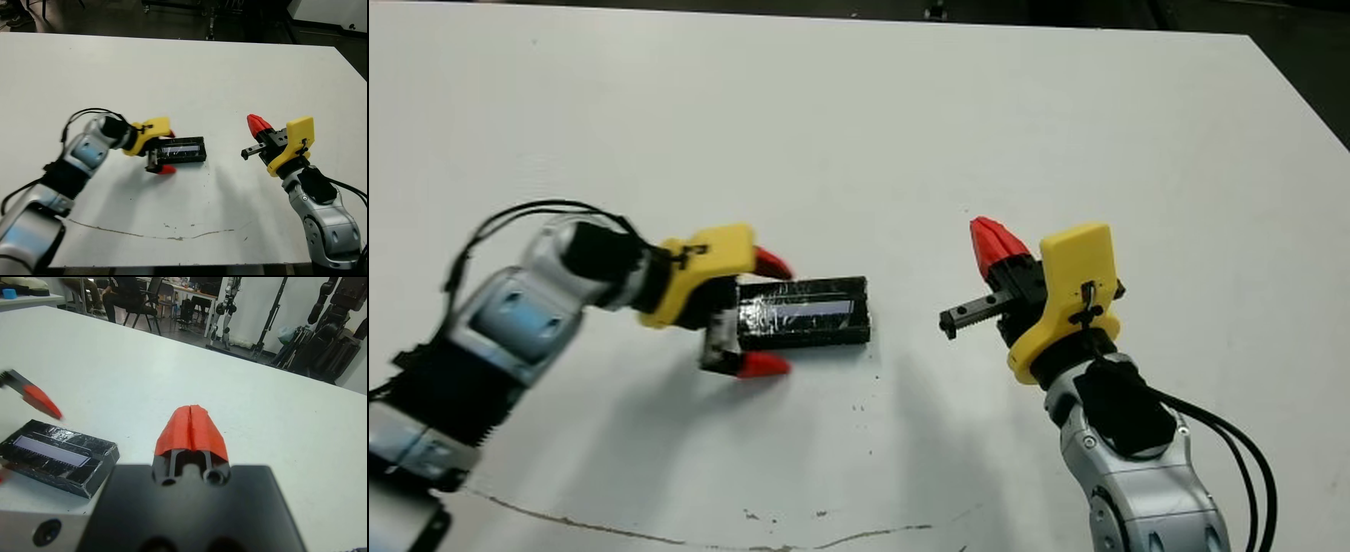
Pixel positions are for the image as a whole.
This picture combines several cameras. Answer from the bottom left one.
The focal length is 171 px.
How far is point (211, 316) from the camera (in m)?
3.871
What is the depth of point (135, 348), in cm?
50.8
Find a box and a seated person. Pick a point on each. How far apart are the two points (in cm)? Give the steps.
Box: at (69, 469), depth ~ 16.8 cm
Seated person: at (123, 291), depth ~ 253.9 cm
Offset in the image plane ~ 223.1 cm
Depth offset = 253.9 - 16.8 = 237.1 cm
Straight-line distance = sqrt(offset in the image plane**2 + depth offset**2) = sqrt(223.1**2 + 237.1**2) = 325.6 cm
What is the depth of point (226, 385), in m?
0.425
